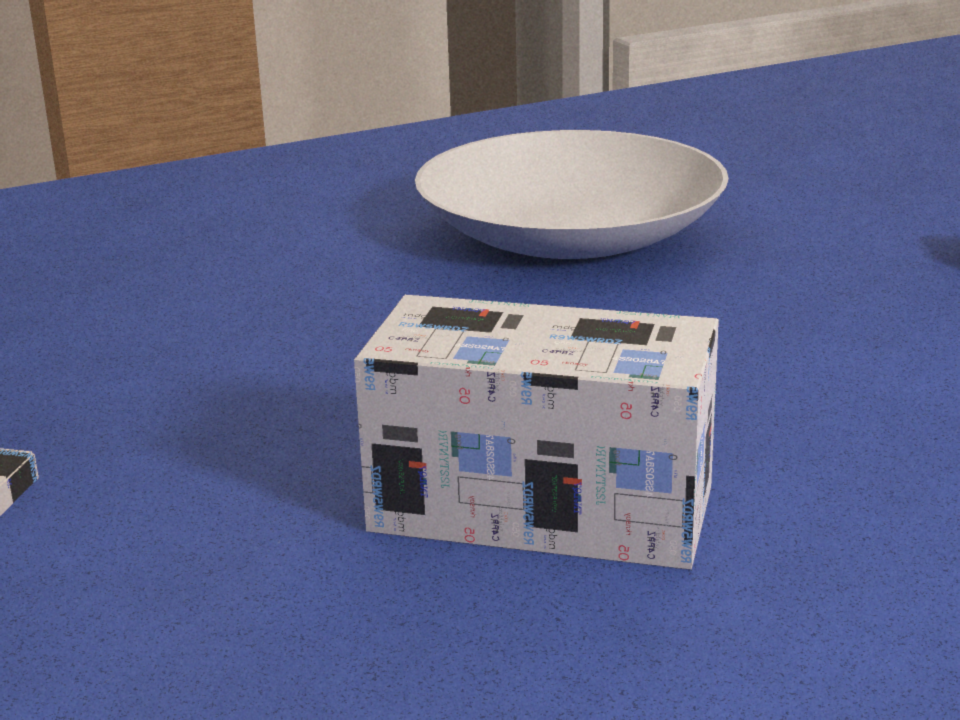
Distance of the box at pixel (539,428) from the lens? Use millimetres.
approximately 546 mm
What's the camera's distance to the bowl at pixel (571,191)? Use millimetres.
approximately 932 mm
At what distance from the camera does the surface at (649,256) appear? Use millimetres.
approximately 847 mm
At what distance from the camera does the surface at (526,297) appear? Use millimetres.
approximately 797 mm
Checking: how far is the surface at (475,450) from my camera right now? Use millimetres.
approximately 557 mm
